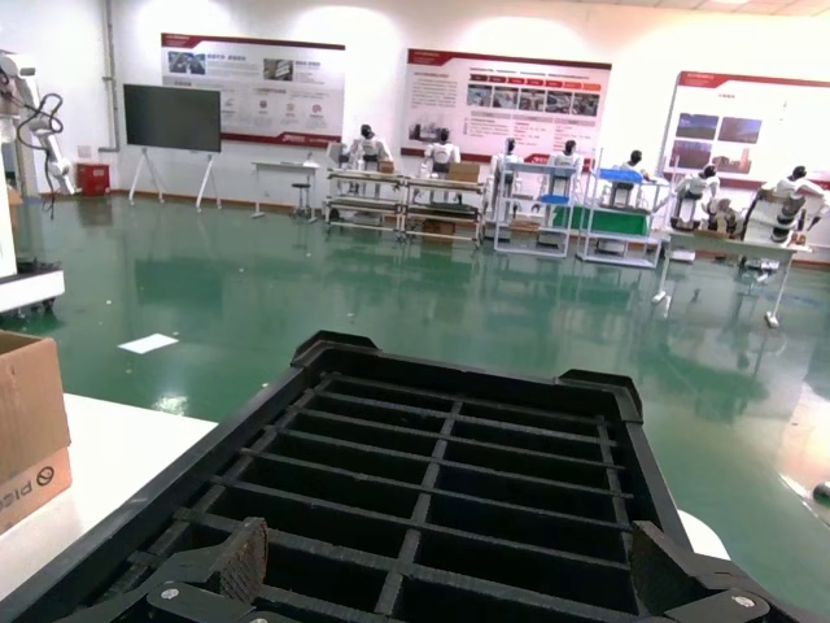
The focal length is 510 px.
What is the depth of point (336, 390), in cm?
53.3
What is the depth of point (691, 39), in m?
5.297
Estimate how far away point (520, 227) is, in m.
5.640
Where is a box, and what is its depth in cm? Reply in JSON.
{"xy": [25, 414], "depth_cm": 46.1}
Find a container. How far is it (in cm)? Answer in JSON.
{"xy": [455, 428], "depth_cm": 47.4}
